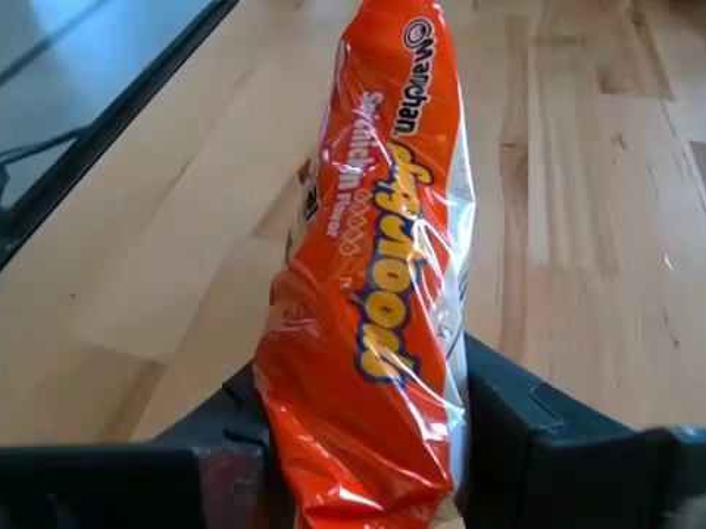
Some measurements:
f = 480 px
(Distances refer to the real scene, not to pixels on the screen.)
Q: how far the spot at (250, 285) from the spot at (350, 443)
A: It's about 14.9 centimetres.
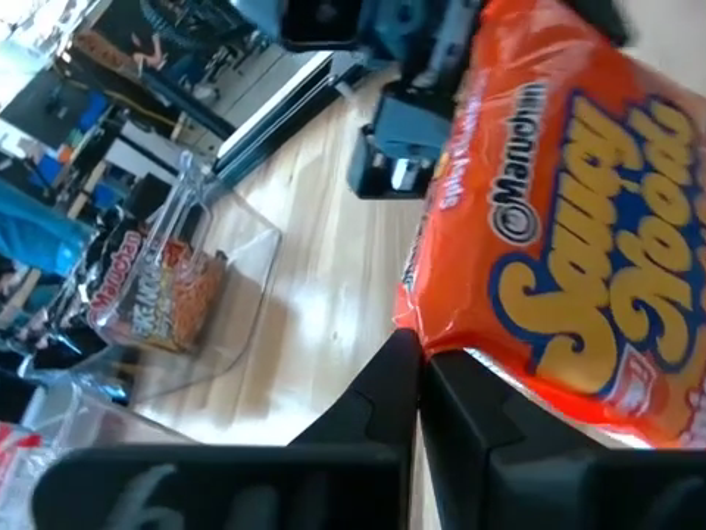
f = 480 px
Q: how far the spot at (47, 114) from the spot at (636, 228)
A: It's about 503.7 centimetres.
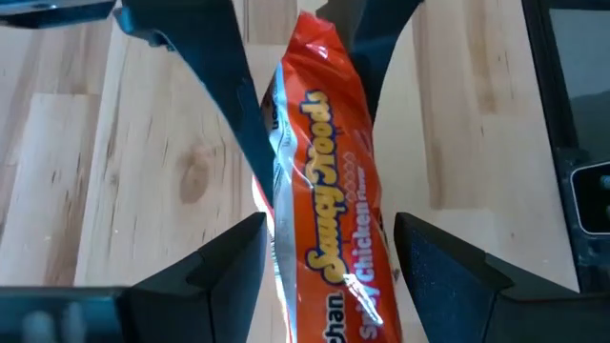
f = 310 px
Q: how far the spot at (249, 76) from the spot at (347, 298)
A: It's about 7.0 centimetres.
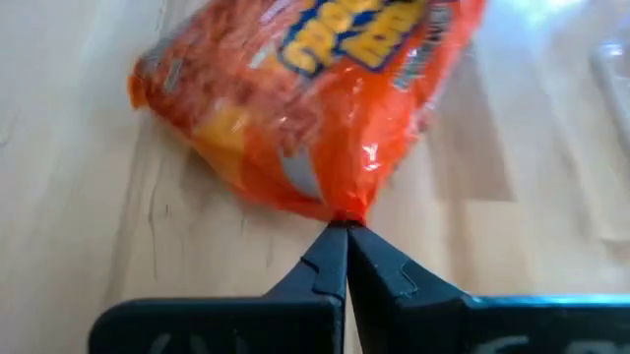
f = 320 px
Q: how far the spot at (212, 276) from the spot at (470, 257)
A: It's about 11.3 centimetres.
